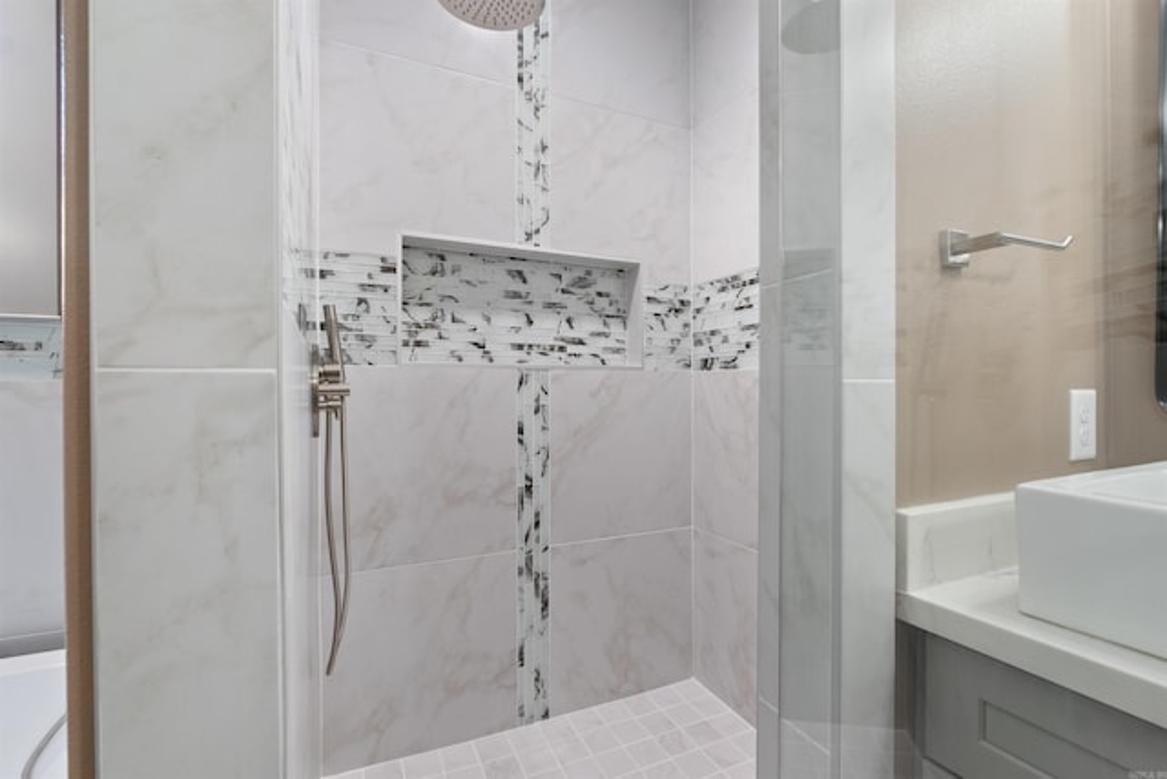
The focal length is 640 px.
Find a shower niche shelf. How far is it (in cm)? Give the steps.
Position in the image: (515, 305)
Edges: (400, 294), (642, 318)
Size in pixels = √((642 - 400)² + (318 - 294)²) = 243 px
Physical size ≈ 73.8 cm
Depth = focal length · physical size / size in pixels = 640 · 73.8 / 243 = 194.4 cm
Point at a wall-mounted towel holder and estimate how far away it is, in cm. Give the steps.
Position in the image: (987, 241)
Edges: (941, 249), (1073, 239)
Size in pixels = √((1073 - 941)² + (249 - 239)²) = 132 px
Physical size ≈ 21.2 cm
Depth = focal length · physical size / size in pixels = 640 · 21.2 / 132 = 102.8 cm
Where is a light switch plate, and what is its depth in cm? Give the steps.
Position in the image: (1084, 425)
Edges: (1084, 391), (1084, 458)
Size in pixels = 458 - 391 = 67 px
Physical size ≈ 11.4 cm
Depth = focal length · physical size / size in pixels = 640 · 11.4 / 67 = 108.9 cm
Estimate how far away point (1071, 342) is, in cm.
107.9
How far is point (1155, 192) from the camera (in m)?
1.040
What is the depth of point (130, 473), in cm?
63.4
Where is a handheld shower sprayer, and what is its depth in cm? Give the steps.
Position in the image: (334, 411)
Edges: (327, 305), (330, 674)
Size in pixels = √((330 - 327)² + (674 - 305)²) = 369 px
Physical size ≈ 71.5 cm
Depth = focal length · physical size / size in pixels = 640 · 71.5 / 369 = 124.0 cm
